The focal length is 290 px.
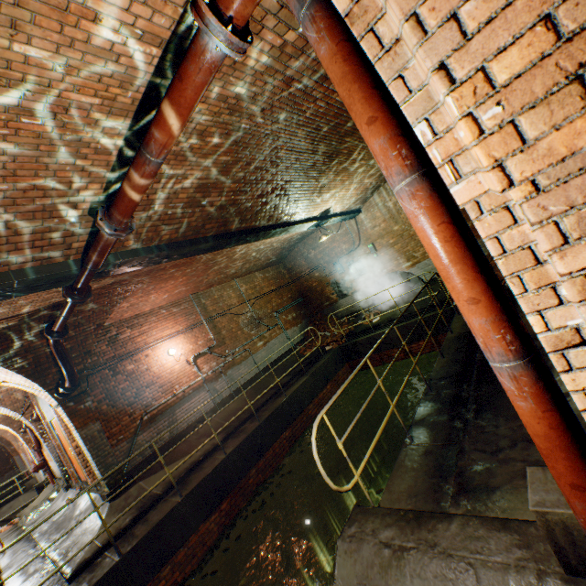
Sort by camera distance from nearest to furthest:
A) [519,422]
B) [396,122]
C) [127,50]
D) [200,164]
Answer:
[396,122] → [127,50] → [519,422] → [200,164]

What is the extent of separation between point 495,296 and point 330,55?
1416mm

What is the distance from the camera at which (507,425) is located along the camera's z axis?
323 cm

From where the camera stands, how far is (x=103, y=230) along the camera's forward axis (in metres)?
3.20

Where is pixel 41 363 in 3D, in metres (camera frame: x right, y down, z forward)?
(-5.66, 1.60, 6.59)

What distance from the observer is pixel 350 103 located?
148cm

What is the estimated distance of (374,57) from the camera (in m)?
1.15

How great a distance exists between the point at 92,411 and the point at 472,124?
30.0 ft

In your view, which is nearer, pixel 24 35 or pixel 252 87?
pixel 24 35

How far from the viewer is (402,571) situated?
7.52ft

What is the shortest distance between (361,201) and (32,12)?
10.4 m

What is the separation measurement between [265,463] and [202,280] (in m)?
6.10

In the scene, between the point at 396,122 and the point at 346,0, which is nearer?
the point at 346,0

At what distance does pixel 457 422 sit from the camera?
393 centimetres

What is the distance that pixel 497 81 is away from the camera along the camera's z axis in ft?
2.78

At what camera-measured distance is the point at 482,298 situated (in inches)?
54.4

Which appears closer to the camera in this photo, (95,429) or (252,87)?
(252,87)

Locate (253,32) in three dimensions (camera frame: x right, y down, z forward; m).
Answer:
(-0.34, -2.22, 2.50)

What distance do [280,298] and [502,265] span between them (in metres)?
12.8

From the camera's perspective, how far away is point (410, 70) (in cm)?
114

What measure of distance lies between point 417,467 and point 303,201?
20.1 ft

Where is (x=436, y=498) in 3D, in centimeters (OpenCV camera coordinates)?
(147, 211, 301)

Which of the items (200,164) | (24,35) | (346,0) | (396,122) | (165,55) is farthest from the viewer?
(200,164)
